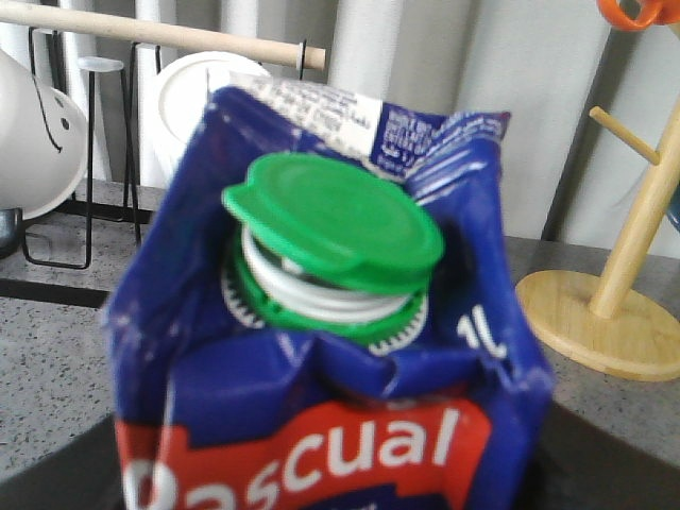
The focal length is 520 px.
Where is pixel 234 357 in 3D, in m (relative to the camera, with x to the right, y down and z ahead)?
(-0.012, 0.014, 0.060)

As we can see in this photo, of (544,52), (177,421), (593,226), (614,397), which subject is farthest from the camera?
(593,226)

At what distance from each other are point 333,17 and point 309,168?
44.5 centimetres

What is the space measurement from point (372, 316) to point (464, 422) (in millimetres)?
17

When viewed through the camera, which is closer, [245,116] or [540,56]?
[245,116]

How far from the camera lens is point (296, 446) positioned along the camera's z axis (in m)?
0.063

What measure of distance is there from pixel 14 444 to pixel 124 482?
0.242 m

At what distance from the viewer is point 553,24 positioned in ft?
1.467

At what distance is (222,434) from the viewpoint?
2.24 inches

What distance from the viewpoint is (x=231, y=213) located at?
0.253ft

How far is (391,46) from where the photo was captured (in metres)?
0.458

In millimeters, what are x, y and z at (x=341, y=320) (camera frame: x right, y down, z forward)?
(0, 12, 68)

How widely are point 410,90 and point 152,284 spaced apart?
45.9 centimetres

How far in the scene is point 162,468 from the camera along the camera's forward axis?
0.057 metres

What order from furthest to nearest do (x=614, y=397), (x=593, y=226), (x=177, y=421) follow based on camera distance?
(x=593, y=226) → (x=614, y=397) → (x=177, y=421)

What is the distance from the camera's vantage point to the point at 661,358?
0.374 meters

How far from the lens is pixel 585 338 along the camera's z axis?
1.272ft

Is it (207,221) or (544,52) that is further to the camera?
(544,52)

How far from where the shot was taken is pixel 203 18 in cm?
47.1

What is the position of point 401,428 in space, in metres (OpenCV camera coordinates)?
(0.008, 0.025, 0.065)

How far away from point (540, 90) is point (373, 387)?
474mm

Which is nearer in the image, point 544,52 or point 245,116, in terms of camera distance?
point 245,116

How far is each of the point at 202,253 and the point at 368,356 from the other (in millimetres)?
26
